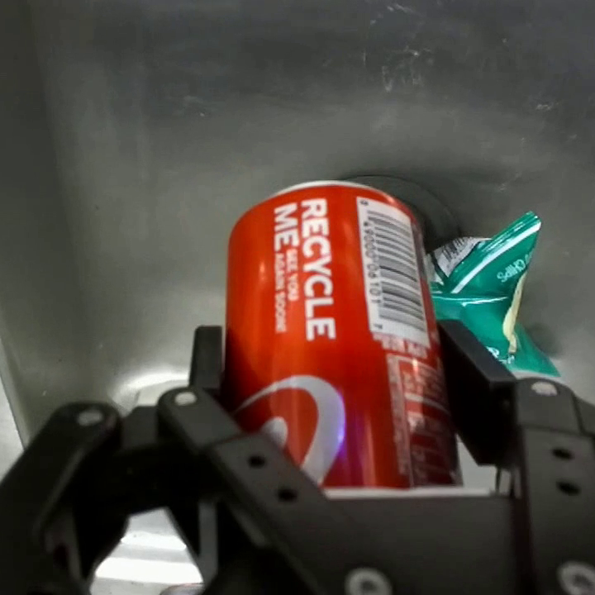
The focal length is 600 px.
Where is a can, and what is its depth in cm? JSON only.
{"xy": [334, 385], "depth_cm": 13.0}
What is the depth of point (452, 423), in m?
0.142
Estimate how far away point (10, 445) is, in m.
0.311
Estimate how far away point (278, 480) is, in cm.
8.8
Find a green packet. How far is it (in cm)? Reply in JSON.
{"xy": [478, 267], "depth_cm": 31.8}
